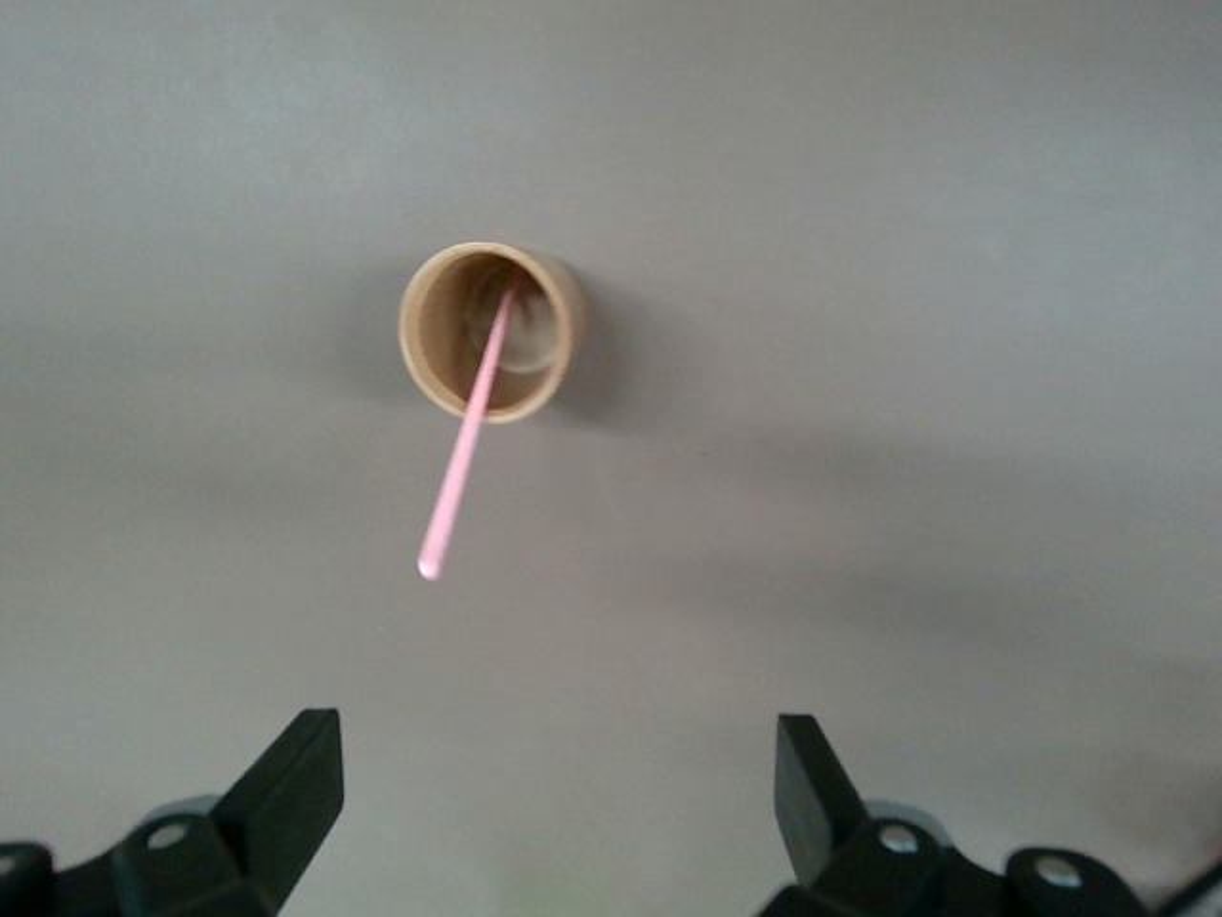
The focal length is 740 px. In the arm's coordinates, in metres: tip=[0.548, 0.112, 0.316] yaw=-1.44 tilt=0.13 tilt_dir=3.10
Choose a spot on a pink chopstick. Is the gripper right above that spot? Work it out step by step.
Pink chopstick: pixel (434, 549)
Where the gripper would land: (605, 429)
Offset right in the picture ≈ -0.063 m
Offset up in the picture ≈ -0.008 m
Picture right, in the arm's axes = (cos(yaw), sin(yaw)) = (cos(-1.44), sin(-1.44)) = (0.130, -0.991)
Picture up, in the arm's axes = (-sin(yaw), cos(yaw)) = (0.991, 0.130)
Move = offset right × picture right + offset up × picture up = -0.063 × (0.130, -0.991) + (-0.008) × (0.991, 0.130) = (-0.016, 0.061) m
Target = tip + move = (0.548, 0.112) + (-0.016, 0.061) = (0.532, 0.173) m
Distance to move = √((-0.016)² + 0.061²) = 0.063 m
Lined up (within 0.02 m)? 0.063 ≥ 0.02, so no
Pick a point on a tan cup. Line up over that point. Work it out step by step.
Tan cup: pixel (434, 329)
Where the gripper would land: (605, 429)
Offset right in the picture ≈ -0.084 m
Offset up in the picture ≈ 0.072 m
Picture right, in the arm's axes = (cos(yaw), sin(yaw)) = (cos(-1.44), sin(-1.44)) = (0.130, -0.991)
Picture up, in the arm's axes = (-sin(yaw), cos(yaw)) = (0.991, 0.130)
Move = offset right × picture right + offset up × picture up = -0.084 × (0.130, -0.991) + 0.072 × (0.991, 0.130) = (0.060, 0.093) m
Target = tip + move = (0.548, 0.112) + (0.060, 0.093) = (0.608, 0.205) m
Distance to move = √(0.060² + 0.093²) = 0.111 m
Lined up already (within 0.02 m)? 0.111 ≥ 0.02, so no
